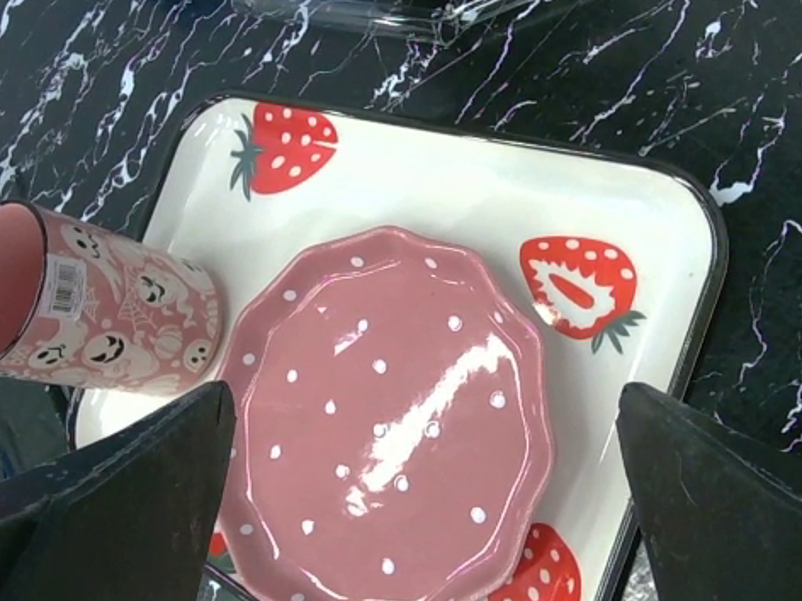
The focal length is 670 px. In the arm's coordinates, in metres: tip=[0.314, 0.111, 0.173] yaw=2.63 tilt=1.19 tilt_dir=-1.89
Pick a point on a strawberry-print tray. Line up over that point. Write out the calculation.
Strawberry-print tray: pixel (604, 245)
Where the gripper would land: (587, 444)
Error right in the image ≈ 0.015 m
Error up in the image ≈ 0.089 m
Image right, in the arm's axes = (cos(yaw), sin(yaw)) = (cos(2.63), sin(2.63)) = (-0.872, 0.490)
Image up, in the arm's axes = (-sin(yaw), cos(yaw)) = (-0.490, -0.872)
Move = error right * image right + error up * image up = 0.015 * (-0.872, 0.490) + 0.089 * (-0.490, -0.872) = (-0.057, -0.070) m
Goal = tip + move = (0.314, 0.111) + (-0.057, -0.070) = (0.257, 0.041) m
Length of the move = sqrt((-0.057)^2 + (-0.070)^2) = 0.090 m
Lined up already (within 0.02 m)? 0.090 >= 0.02, so no
